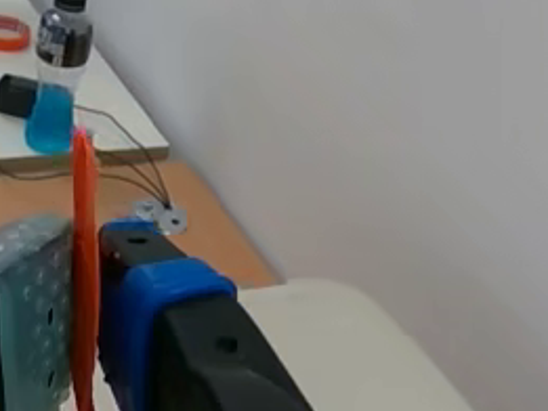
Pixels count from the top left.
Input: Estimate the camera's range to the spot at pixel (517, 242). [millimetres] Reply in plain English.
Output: That's 743 mm.
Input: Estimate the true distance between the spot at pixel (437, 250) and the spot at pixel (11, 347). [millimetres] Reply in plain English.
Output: Best guess: 743 mm.
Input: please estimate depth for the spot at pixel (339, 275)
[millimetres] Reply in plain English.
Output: 943 mm or so.
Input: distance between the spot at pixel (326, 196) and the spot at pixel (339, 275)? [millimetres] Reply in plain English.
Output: Around 91 mm.
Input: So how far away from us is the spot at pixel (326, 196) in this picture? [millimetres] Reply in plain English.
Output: It's roughly 947 mm from the lens.
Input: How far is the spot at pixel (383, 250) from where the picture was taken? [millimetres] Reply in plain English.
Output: It's roughly 881 mm from the lens.
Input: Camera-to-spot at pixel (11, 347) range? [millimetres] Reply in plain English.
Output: It's roughly 102 mm from the lens.
